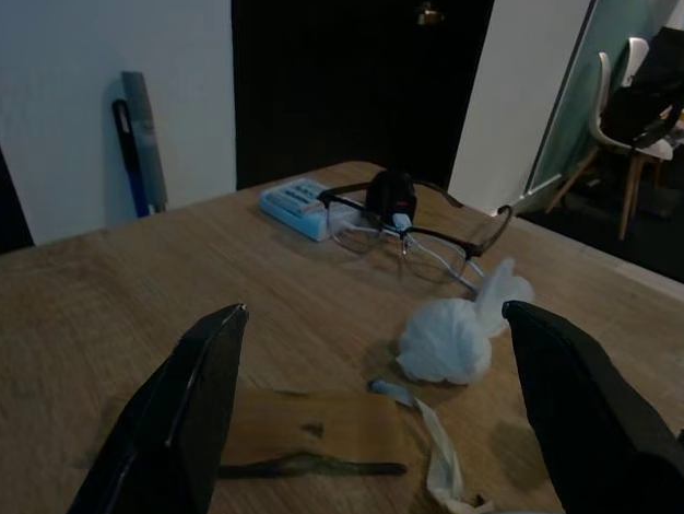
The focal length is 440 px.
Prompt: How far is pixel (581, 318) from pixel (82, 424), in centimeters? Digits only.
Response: 32.0

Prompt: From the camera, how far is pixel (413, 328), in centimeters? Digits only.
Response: 24.8

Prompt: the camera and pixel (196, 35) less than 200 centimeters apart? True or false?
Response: True

